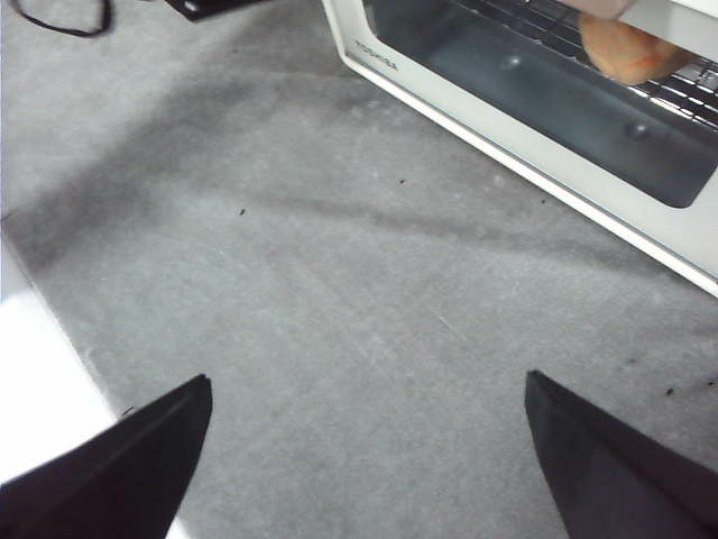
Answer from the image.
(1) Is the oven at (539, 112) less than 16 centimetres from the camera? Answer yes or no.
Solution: No
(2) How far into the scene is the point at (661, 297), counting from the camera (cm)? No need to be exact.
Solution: 30 centimetres
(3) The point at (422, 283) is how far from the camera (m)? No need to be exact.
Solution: 0.34 metres
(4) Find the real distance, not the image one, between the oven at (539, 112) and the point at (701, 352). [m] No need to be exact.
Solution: 0.18 metres
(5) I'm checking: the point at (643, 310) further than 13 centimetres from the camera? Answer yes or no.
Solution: Yes
